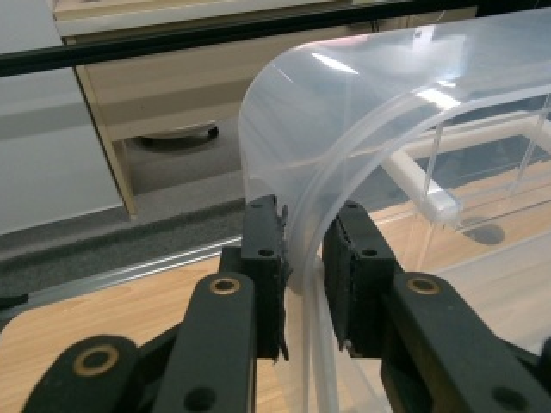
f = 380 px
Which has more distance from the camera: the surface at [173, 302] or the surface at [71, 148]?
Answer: the surface at [71, 148]
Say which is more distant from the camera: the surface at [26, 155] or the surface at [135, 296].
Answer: the surface at [26, 155]
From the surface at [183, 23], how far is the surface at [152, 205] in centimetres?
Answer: ~71.5 centimetres
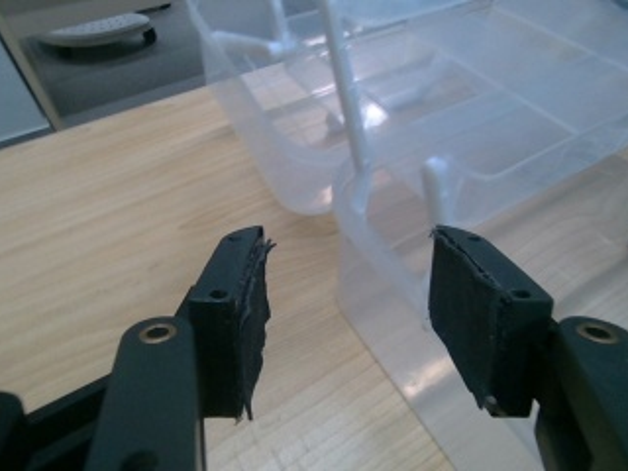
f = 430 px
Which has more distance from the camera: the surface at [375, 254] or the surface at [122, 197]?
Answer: the surface at [122, 197]
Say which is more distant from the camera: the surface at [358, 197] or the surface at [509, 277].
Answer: the surface at [358, 197]
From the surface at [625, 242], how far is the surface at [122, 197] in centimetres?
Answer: ~40.2 centimetres
